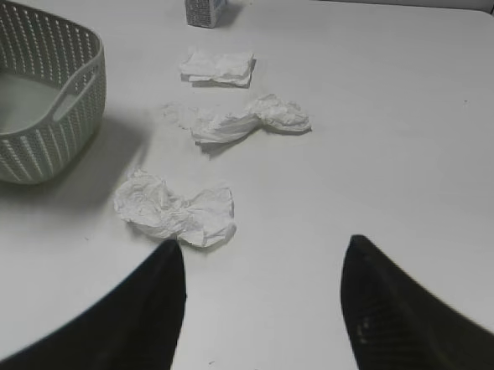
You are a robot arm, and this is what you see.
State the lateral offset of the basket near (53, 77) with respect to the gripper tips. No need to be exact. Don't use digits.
twenty-three centimetres left
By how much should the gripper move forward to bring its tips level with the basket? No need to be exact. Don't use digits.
thirty-eight centimetres
